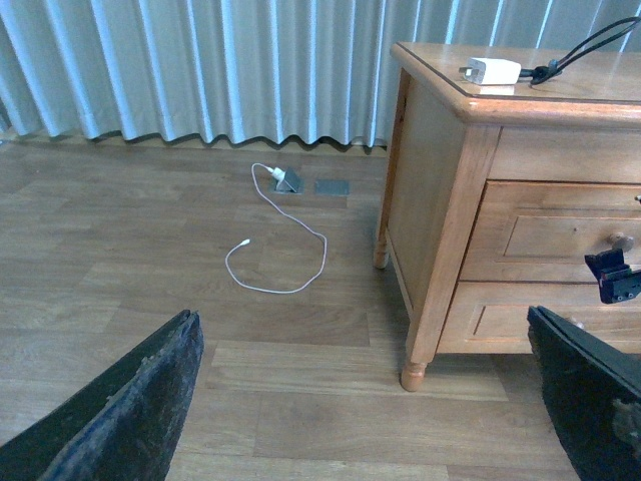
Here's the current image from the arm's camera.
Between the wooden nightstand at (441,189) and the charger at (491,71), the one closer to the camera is the charger.
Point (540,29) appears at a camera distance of 1.393 m.
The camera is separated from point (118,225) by 1.179 m.
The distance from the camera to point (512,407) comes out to 0.692 m.
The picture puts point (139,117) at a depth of 1.675 m.
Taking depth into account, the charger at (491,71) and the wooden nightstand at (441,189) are 0.146 m apart.
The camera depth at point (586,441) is 0.079 m.
